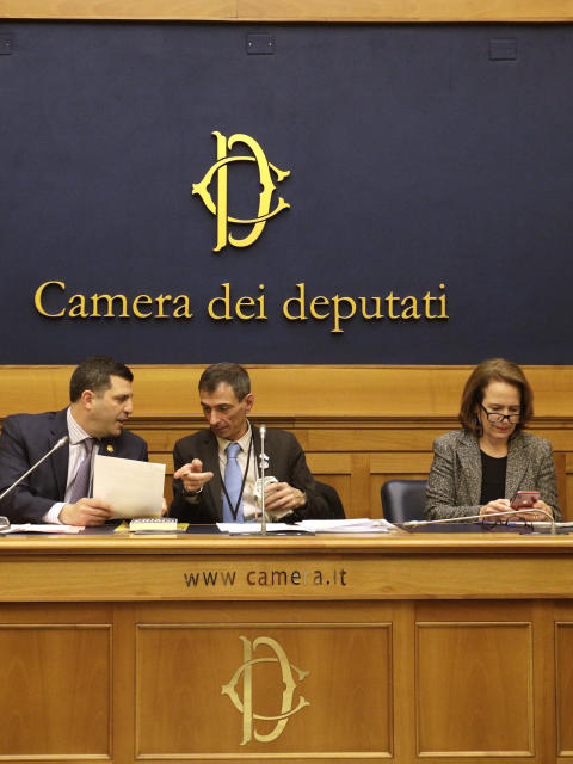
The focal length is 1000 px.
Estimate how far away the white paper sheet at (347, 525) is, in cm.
353.7
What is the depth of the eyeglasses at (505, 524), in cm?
364.8
